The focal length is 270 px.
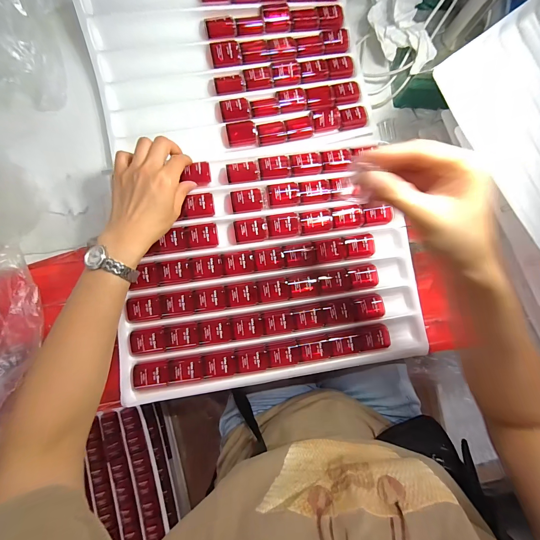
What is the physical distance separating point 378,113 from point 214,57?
0.27 metres

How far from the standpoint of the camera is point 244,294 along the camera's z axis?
33.7 cm

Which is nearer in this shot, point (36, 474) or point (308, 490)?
point (36, 474)

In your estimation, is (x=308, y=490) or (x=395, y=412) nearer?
(x=308, y=490)

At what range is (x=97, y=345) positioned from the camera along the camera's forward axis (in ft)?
0.86

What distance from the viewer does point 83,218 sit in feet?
1.24

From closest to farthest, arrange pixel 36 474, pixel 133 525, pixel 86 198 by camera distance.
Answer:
pixel 36 474 < pixel 86 198 < pixel 133 525

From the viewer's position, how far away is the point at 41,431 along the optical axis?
223 millimetres

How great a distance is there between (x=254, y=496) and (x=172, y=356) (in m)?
0.17

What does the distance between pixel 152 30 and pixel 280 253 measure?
0.41m

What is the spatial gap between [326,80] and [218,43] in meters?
0.17

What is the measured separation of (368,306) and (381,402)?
7.56 inches

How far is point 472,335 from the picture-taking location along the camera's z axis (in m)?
0.26

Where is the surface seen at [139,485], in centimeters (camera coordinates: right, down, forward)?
(-26.2, 43.3, 53.3)

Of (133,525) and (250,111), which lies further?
(133,525)

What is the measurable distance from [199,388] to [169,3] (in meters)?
0.56

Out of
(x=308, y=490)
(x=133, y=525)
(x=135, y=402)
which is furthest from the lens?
(x=133, y=525)

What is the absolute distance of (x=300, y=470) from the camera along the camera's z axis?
285 mm

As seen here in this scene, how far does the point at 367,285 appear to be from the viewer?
1.158 feet

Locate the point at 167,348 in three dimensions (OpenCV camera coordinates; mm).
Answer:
(-126, 96, 325)

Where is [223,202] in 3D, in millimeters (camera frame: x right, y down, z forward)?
(-64, -92, 364)

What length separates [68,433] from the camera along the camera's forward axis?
23.5cm

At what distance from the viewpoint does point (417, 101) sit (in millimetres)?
410
